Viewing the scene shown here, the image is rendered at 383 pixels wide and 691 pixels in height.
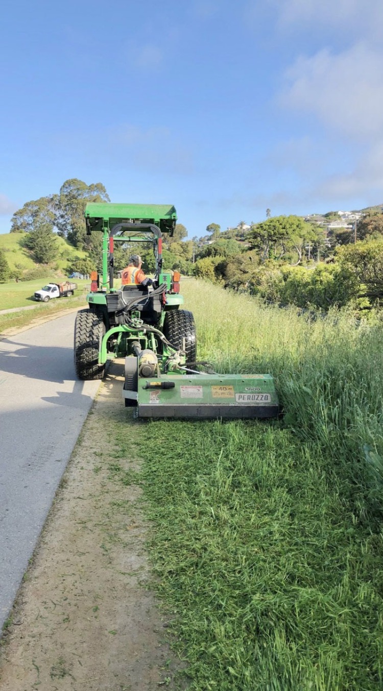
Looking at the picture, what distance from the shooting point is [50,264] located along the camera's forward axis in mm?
72625

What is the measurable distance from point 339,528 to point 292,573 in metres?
0.54

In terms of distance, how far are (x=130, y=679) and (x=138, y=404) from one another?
317 centimetres

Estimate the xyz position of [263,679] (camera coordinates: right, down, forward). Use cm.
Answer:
(28, 130, 193)

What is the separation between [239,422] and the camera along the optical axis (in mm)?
4945

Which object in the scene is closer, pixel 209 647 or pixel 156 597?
pixel 209 647

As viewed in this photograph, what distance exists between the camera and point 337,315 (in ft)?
26.7

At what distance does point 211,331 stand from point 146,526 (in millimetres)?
7387

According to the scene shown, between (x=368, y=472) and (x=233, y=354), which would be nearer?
(x=368, y=472)

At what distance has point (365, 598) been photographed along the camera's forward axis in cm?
239

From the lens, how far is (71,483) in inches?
155

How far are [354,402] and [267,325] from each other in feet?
15.8

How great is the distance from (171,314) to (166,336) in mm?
426

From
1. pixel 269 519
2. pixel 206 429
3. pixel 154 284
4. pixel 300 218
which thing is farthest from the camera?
pixel 300 218

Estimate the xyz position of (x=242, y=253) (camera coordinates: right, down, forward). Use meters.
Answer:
(4.30, -7.80, 41.88)

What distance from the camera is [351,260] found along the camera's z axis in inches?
450

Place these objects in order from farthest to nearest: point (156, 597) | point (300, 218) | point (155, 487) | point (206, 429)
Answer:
point (300, 218), point (206, 429), point (155, 487), point (156, 597)

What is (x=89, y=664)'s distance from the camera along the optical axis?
2.15m

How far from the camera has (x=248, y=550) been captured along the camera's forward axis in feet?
9.25

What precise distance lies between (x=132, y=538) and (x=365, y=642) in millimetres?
1482

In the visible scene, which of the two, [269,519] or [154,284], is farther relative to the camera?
[154,284]

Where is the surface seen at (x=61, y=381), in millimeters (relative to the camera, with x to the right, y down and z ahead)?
(-2005, 561, 7602)

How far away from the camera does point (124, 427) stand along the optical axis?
17.5ft
